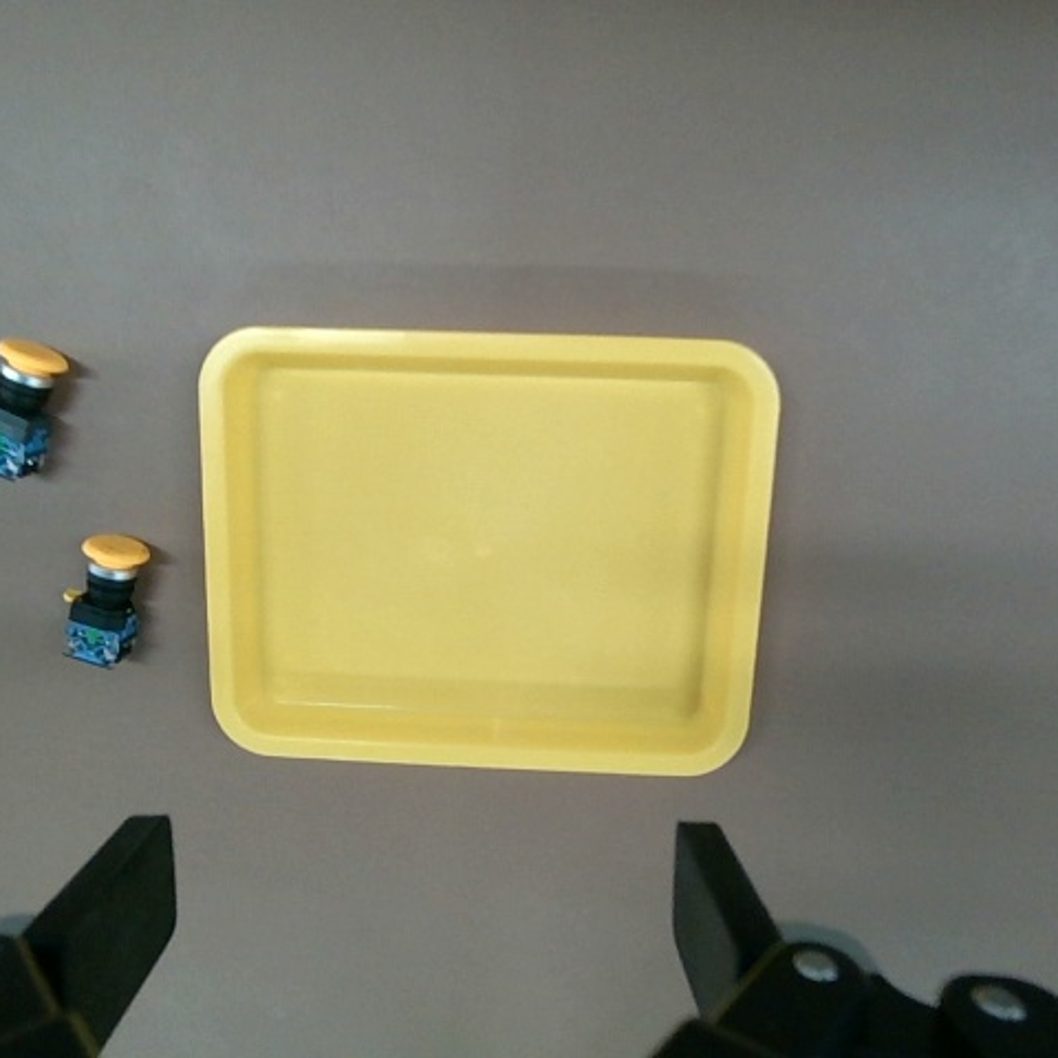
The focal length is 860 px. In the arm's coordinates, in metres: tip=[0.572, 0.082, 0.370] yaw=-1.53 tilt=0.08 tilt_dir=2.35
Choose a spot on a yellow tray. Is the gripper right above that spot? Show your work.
Yellow tray: at (488, 541)
Going straight down, the gripper lands at: (503, 526)
Offset right in the picture: about -0.009 m
Offset up in the picture: about -0.009 m
Picture right, in the arm's axes = (cos(yaw), sin(yaw)) = (cos(-1.53), sin(-1.53)) = (0.041, -0.999)
Picture up, in the arm's axes = (-sin(yaw), cos(yaw)) = (0.999, 0.041)
Move = offset right * picture right + offset up * picture up = -0.009 * (0.041, -0.999) + (-0.009) * (0.999, 0.041) = (-0.009, 0.009) m
Target = tip + move = (0.572, 0.082) + (-0.009, 0.009) = (0.563, 0.091) m
Distance to move = sqrt((-0.009)^2 + 0.009^2) = 0.013 m
Lined up (within 0.02 m)? 0.013 < 0.02, so yes
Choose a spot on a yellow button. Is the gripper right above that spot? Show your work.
Yellow button: at (31, 358)
Going straight down, the gripper lands at: (503, 526)
Offset right in the picture: about -0.272 m
Offset up in the picture: about 0.105 m
Picture right, in the arm's axes = (cos(yaw), sin(yaw)) = (cos(-1.53), sin(-1.53)) = (0.041, -0.999)
Picture up, in the arm's axes = (-sin(yaw), cos(yaw)) = (0.999, 0.041)
Move = offset right * picture right + offset up * picture up = -0.272 * (0.041, -0.999) + 0.105 * (0.999, 0.041) = (0.094, 0.276) m
Target = tip + move = (0.572, 0.082) + (0.094, 0.276) = (0.666, 0.358) m
Distance to move = sqrt(0.094^2 + 0.276^2) = 0.292 m
Lined up (within 0.02 m)? 0.292 >= 0.02, so no
